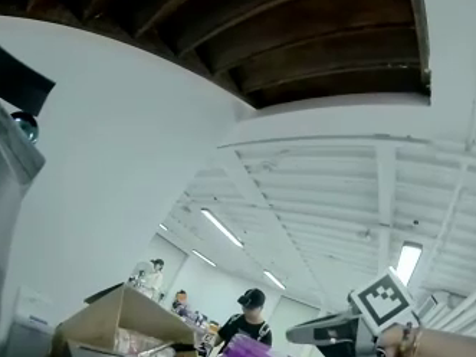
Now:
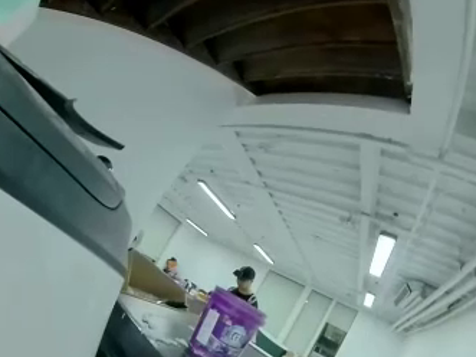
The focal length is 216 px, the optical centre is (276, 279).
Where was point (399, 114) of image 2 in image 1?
[417, 107]
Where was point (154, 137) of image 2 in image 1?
[148, 156]
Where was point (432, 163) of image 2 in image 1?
[458, 157]
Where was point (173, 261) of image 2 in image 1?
[182, 293]
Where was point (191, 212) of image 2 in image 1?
[197, 243]
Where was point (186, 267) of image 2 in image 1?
[195, 299]
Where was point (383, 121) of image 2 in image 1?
[400, 117]
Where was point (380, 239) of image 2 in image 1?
[404, 251]
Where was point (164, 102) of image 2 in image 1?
[157, 117]
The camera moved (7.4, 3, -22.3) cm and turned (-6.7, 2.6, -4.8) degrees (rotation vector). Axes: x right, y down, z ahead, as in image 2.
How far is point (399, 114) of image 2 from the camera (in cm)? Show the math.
Same point in image 1: (417, 107)
Lens distortion: too large to triangulate
Estimated depth ≈ 99.8 cm
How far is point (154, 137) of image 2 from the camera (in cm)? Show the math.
Same point in image 1: (148, 156)
Lens distortion: too large to triangulate
Estimated depth ≈ 113.9 cm
